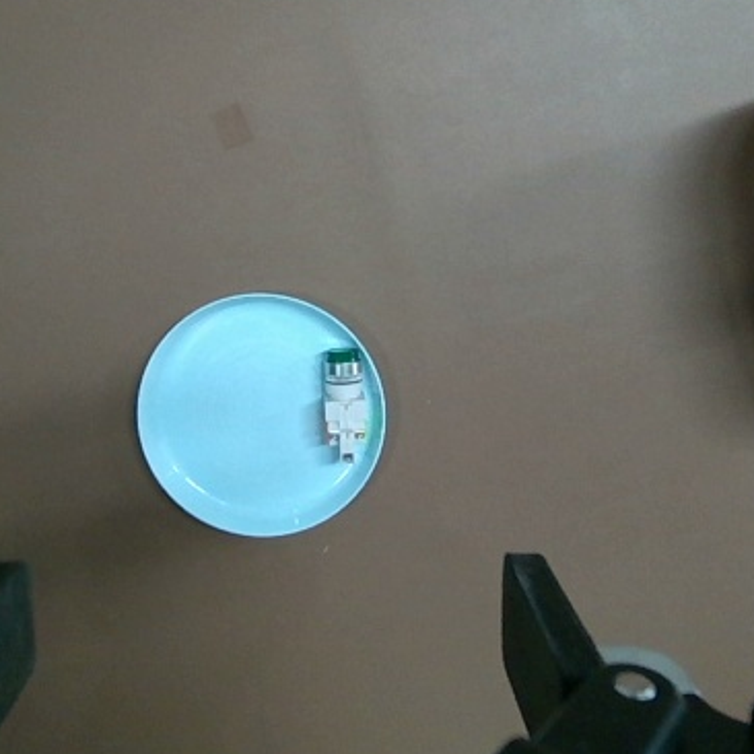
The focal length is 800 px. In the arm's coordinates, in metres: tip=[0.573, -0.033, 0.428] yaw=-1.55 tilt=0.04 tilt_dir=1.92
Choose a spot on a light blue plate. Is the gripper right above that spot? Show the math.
Light blue plate: pixel (229, 404)
Spot straight below the gripper: (330, 299)
Offset right in the image ≈ -0.078 m
Offset up in the image ≈ -0.078 m
Image right, in the arm's axes = (cos(yaw), sin(yaw)) = (cos(-1.55), sin(-1.55)) = (0.021, -1.000)
Image up, in the arm's axes = (-sin(yaw), cos(yaw)) = (1.000, 0.021)
Move = offset right × image right + offset up × image up = -0.078 × (0.021, -1.000) + (-0.078) × (1.000, 0.021) = (-0.080, 0.076) m
New position = tip + move = (0.573, -0.033) + (-0.080, 0.076) = (0.493, 0.043) m
Distance to move = √((-0.080)² + 0.076²) = 0.110 m
Lined up (within 0.02 m)? 0.110 ≥ 0.02, so no
